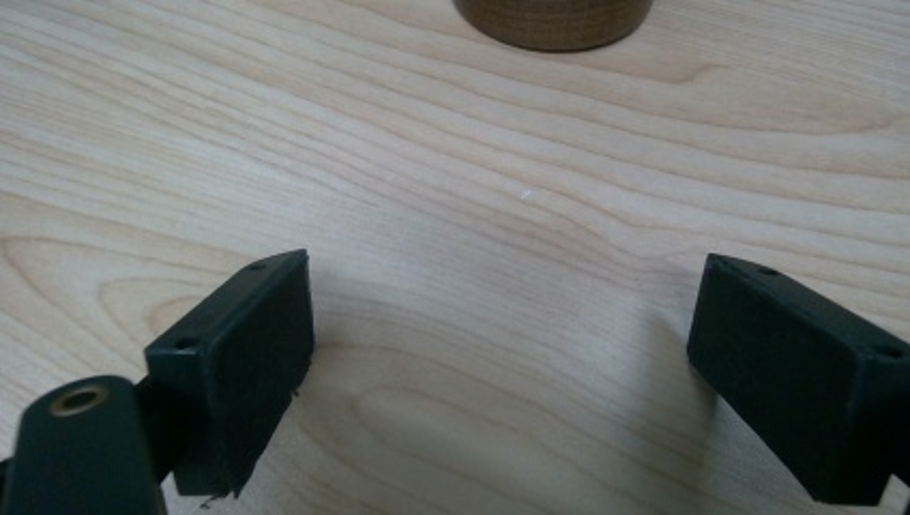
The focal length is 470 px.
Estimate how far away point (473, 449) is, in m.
0.091
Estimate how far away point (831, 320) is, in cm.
6.3
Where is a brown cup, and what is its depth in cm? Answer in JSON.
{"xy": [550, 26], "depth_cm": 13.5}
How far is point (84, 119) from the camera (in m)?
0.131
